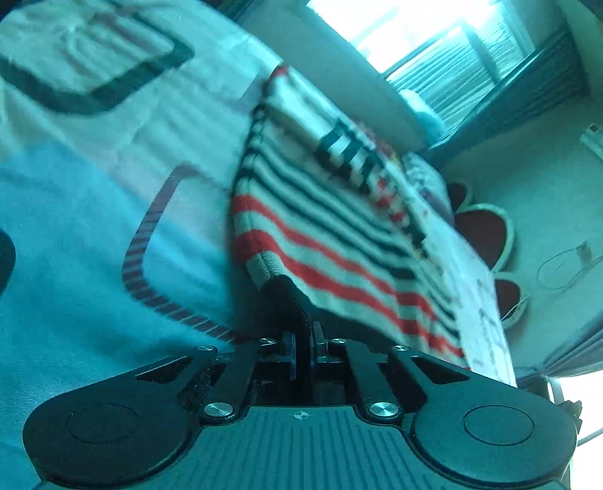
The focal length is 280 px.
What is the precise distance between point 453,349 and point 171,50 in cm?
56.5

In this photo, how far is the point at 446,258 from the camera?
2.050 feet

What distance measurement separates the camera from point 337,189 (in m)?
0.327

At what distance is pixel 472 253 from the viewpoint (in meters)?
0.961

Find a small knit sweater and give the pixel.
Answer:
[332,234]

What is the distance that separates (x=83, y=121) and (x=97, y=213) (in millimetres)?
76

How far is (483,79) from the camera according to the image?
185.5 centimetres

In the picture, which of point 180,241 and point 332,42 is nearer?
point 180,241

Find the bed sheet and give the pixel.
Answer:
(75, 226)

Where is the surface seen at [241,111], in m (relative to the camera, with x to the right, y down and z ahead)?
(-0.066, -0.162, 0.273)

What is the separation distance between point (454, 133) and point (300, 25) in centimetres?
149.6

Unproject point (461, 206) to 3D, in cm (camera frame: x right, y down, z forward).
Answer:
(137.2, -46.4, 212.4)

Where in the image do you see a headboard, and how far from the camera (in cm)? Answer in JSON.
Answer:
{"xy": [486, 234], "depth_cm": 182.8}

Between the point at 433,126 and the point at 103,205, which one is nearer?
the point at 103,205

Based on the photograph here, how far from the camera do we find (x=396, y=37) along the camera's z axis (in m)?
1.565

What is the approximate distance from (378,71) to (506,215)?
146.8cm

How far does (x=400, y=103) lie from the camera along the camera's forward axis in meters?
1.896

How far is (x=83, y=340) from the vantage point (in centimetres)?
8.9

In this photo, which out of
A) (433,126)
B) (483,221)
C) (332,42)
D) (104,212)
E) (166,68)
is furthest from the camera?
(433,126)

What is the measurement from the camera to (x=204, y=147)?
0.209 m
